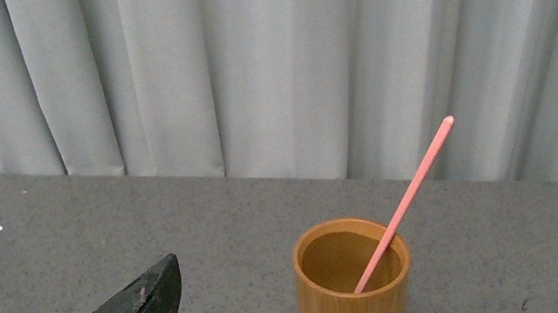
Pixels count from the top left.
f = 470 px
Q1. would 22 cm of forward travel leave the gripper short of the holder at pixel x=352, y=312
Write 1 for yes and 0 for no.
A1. 0

